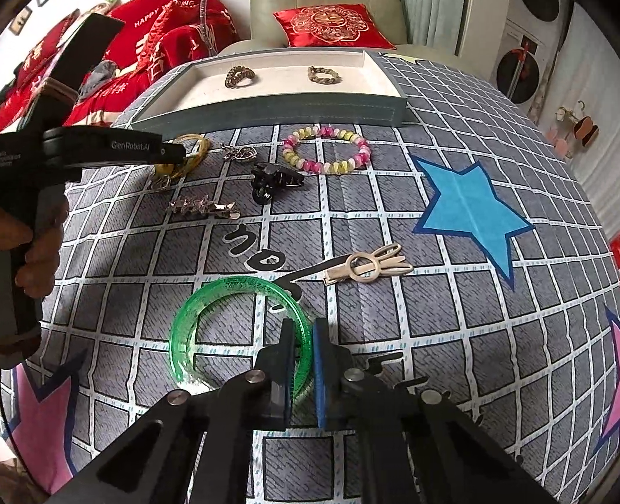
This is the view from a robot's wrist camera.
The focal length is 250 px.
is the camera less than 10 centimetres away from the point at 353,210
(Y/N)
N

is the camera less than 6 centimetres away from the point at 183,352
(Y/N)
N

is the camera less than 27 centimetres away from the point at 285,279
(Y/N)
Y

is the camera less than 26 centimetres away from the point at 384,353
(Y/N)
Y

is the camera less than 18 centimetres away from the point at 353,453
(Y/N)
Y

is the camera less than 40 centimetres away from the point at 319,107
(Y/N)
Y

